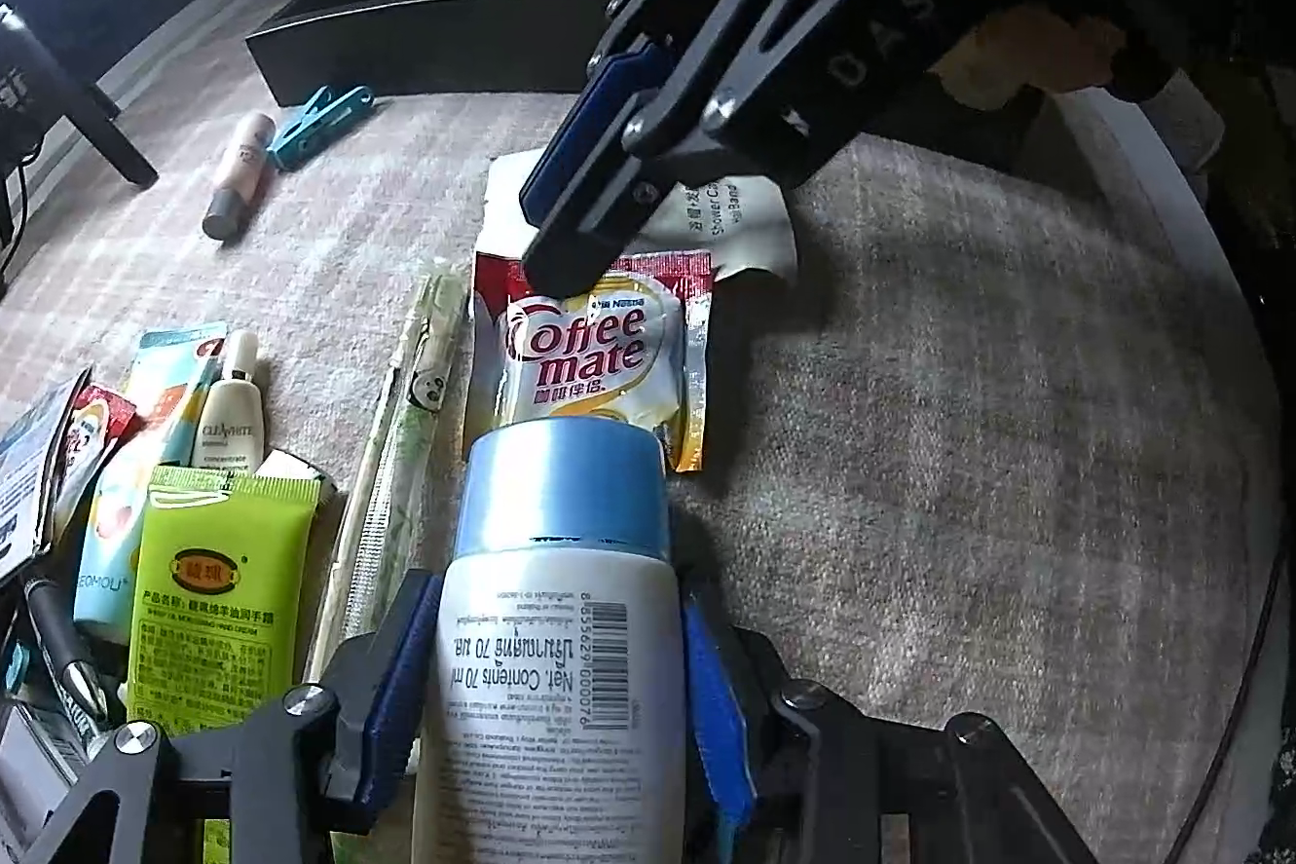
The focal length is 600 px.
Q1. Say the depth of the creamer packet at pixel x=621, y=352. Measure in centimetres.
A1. roughly 14.4 cm

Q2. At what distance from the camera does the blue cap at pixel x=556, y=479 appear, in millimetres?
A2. roughly 104 mm

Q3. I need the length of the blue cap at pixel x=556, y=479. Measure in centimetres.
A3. roughly 3.7 cm

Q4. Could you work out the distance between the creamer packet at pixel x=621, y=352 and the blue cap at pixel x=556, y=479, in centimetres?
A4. roughly 5.1 cm

